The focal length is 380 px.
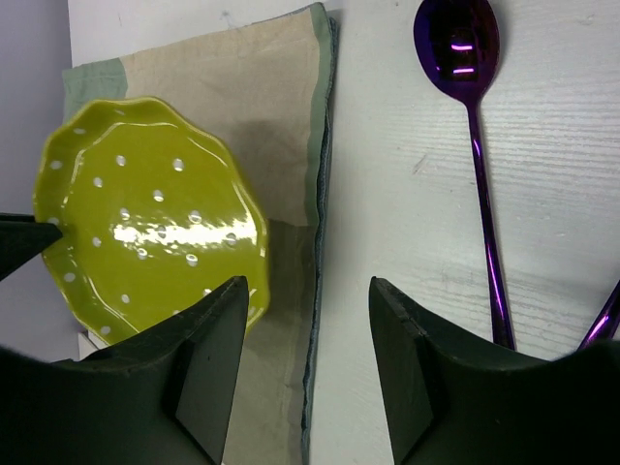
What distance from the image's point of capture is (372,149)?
0.239m

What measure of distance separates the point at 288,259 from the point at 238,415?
0.179 metres

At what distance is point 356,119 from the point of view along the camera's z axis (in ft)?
0.805

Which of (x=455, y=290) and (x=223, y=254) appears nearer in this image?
(x=455, y=290)

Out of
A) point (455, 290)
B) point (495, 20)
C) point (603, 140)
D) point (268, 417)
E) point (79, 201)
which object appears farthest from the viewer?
point (268, 417)

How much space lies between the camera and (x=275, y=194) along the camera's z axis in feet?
0.973

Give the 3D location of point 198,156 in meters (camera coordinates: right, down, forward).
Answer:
(-0.067, -0.046, 0.236)

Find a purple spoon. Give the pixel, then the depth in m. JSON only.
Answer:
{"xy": [466, 58], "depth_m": 0.180}

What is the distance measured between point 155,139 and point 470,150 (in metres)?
0.190

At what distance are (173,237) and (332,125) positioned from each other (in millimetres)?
132

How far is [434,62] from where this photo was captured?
0.190m

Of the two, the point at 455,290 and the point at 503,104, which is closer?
the point at 503,104

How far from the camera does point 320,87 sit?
25.5 cm

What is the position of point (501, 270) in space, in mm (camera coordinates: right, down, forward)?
(100, 20, 195)

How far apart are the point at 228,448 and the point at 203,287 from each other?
223 mm

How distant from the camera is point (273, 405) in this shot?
328 millimetres

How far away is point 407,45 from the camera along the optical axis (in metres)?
0.216

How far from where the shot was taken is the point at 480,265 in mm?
202
